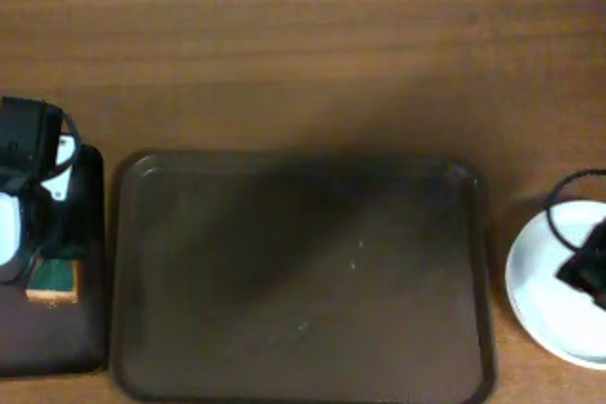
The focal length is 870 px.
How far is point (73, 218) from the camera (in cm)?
86.1
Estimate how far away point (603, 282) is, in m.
0.756
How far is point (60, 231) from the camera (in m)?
0.851
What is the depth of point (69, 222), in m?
0.860
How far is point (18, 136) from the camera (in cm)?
74.4
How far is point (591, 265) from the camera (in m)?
0.756
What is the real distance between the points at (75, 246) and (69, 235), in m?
0.013
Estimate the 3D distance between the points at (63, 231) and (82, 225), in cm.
2.0
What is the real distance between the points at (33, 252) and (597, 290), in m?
0.524
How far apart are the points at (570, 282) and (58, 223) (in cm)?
47.5
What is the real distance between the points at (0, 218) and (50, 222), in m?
0.160
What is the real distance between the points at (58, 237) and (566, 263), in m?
0.495
